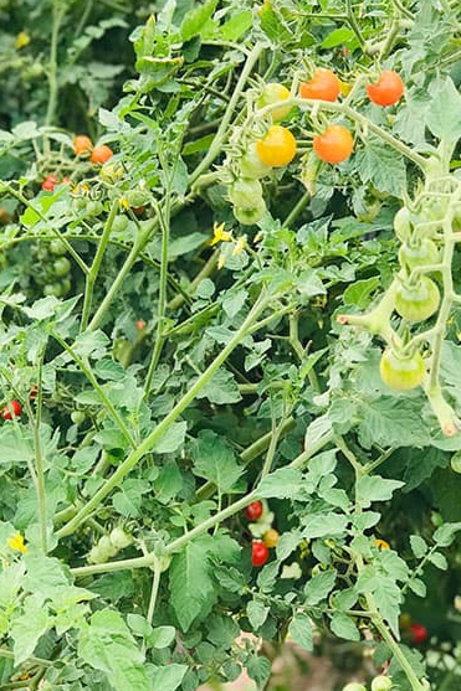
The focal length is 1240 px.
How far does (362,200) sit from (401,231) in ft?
0.90

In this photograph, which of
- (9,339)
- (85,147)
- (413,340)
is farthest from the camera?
(85,147)

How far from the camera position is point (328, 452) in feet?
3.38

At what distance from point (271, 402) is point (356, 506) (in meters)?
0.14

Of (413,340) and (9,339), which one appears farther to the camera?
(9,339)

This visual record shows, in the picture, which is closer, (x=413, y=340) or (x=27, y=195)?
(x=413, y=340)

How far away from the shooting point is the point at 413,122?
986 mm

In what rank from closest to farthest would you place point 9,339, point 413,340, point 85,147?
point 413,340
point 9,339
point 85,147

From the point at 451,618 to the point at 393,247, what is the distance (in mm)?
953

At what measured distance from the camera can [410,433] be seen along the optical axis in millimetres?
990

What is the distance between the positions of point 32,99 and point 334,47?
0.60m

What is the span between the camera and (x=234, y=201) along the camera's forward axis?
0.99m

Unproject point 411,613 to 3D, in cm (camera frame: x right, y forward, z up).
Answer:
(26, 185, -39)

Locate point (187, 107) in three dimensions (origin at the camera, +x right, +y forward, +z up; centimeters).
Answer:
(-4, 105, 20)

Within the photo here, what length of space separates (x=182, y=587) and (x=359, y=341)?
28cm

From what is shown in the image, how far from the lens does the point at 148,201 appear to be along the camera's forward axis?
1.11m

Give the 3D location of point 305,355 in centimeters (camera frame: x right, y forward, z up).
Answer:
(7, 112, -1)

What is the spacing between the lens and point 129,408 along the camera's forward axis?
109 centimetres

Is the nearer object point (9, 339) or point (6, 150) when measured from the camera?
point (9, 339)

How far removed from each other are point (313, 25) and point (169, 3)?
166 mm

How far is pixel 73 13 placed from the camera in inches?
66.0

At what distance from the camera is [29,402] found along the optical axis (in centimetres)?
110

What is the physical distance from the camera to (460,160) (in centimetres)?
107
